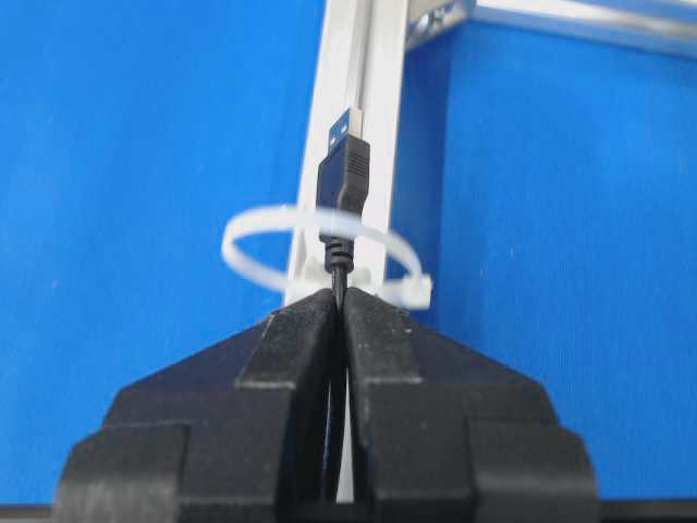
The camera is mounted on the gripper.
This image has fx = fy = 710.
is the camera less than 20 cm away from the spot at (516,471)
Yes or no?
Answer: yes
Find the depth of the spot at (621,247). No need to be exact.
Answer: 26 cm
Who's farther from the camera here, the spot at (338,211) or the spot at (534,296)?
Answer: the spot at (534,296)
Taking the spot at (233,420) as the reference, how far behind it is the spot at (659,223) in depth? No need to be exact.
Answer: 18 cm
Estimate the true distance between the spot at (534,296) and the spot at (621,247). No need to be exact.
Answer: 4 cm
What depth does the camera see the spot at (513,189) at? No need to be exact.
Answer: 26 cm
